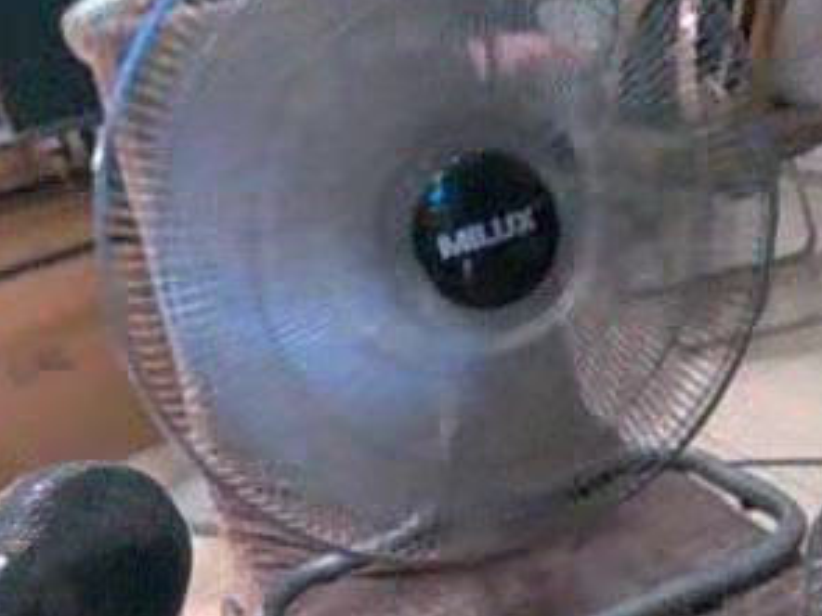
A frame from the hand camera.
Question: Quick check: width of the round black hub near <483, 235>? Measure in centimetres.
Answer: 9.3 centimetres

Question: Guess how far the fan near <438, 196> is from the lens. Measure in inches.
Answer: 27.1 inches

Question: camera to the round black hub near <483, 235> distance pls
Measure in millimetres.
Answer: 691 millimetres

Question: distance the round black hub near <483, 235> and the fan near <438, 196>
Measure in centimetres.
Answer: 3.6 centimetres

